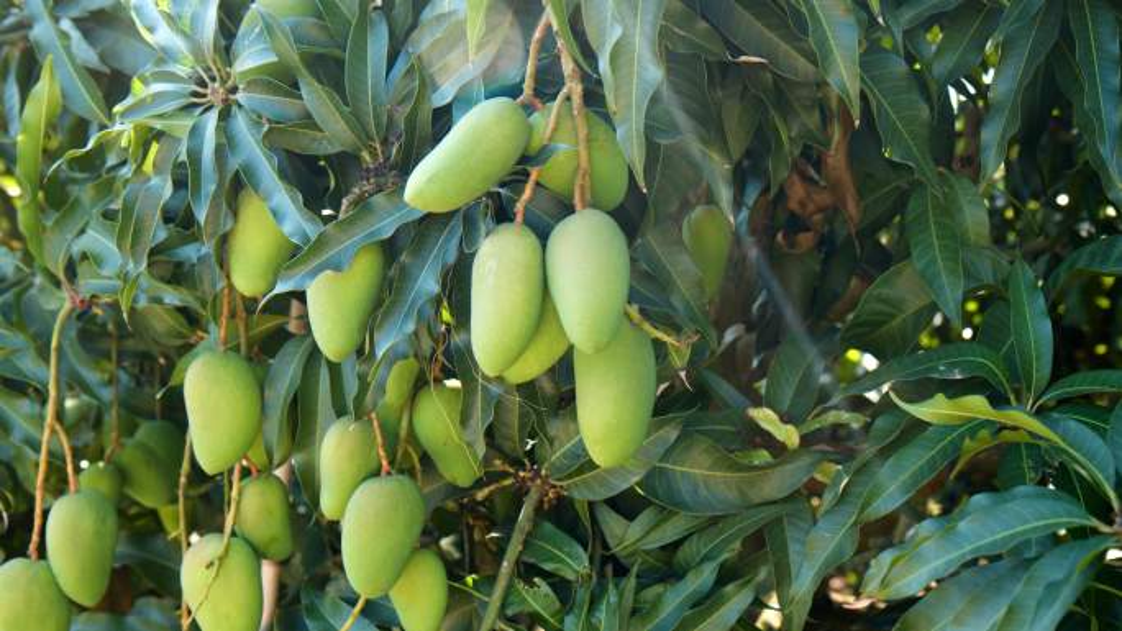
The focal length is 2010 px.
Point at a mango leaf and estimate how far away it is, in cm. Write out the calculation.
Location: (973, 536)
Endpoints: (862, 585), (1068, 497)
Span in the image = √((1068 − 862)² + (585 − 497)²) = 224 px
True span ≈ 15.8 cm
Depth = focal length × true span ÷ span in the image = 2010 × 15.8 ÷ 224 = 141.8 cm
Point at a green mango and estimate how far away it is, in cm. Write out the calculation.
Location: (506, 295)
Endpoints: (494, 376), (515, 223)
Span in the image = √((515 − 494)² + (376 − 223)²) = 154 px
True span ≈ 10.4 cm
Depth = focal length × true span ÷ span in the image = 2010 × 10.4 ÷ 154 = 135.7 cm
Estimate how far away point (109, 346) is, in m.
1.995
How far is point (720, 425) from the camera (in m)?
1.688
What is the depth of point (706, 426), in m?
1.681
